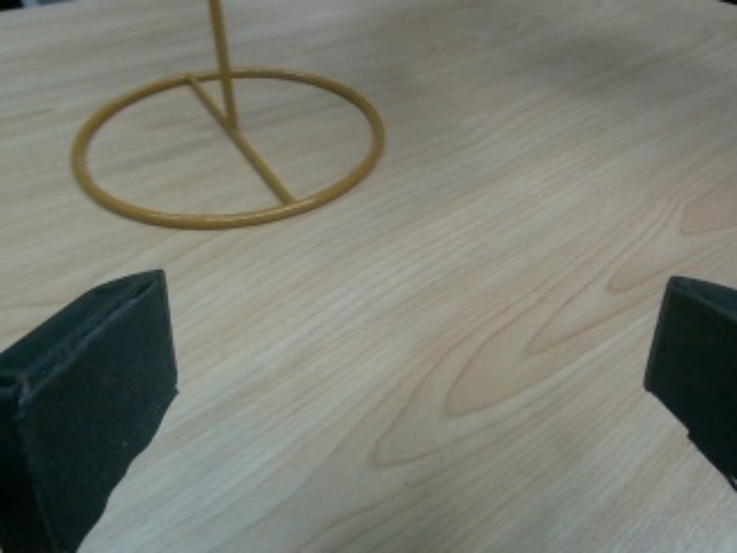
Work out which of the surface at (67, 494) and the surface at (199, 81) is closer to the camera.
the surface at (67, 494)
Need depth of the surface at (650, 326) from the camera. Measure in cm. Round it. Don't use digits.
seventeen centimetres
Give me the depth of the surface at (441, 114). Measure in cm. Round it. Don't use digits.
twenty-nine centimetres
What's the z-distance of the surface at (217, 229) from the camera (cm)? Round it. Don't use digits.
twenty-one centimetres
distance from the surface at (199, 81) to the surface at (217, 229) (cm)? Round it. Don't use digits.
fifteen centimetres
Which one is closer to the lens, the surface at (249, 213) or the surface at (42, 91), in this image?
the surface at (249, 213)
